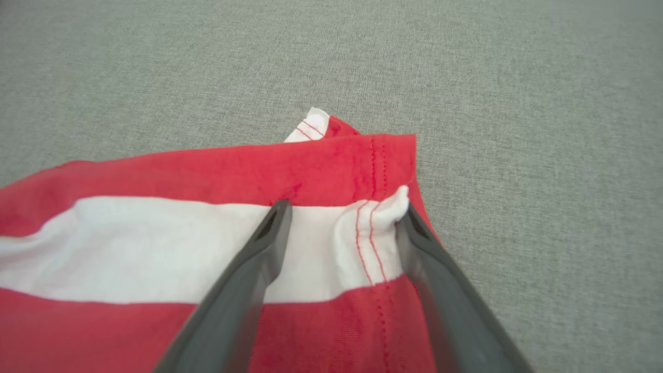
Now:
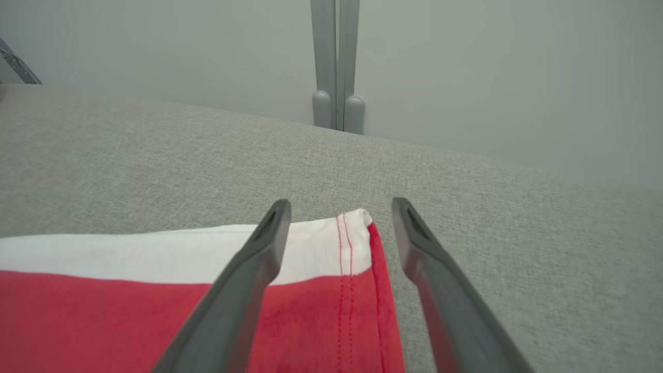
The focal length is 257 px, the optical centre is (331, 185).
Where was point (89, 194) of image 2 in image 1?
[126, 51]
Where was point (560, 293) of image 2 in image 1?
[566, 84]
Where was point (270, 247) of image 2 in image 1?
on the gripper
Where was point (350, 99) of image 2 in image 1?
out of view
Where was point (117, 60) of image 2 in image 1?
out of view
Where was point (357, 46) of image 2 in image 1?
out of view
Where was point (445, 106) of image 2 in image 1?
out of view
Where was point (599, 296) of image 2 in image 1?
[601, 86]
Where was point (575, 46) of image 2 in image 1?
out of view
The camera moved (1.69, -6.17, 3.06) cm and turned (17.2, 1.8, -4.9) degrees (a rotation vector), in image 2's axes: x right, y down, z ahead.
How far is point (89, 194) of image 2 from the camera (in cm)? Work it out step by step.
Match in image 1: (126, 51)
Lens distortion: too large to triangulate
Depth by eye ≈ 17.6 cm
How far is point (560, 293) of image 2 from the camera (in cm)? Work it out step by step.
Match in image 1: (566, 84)
Lens distortion: too large to triangulate
Depth by eye ≈ 13.6 cm
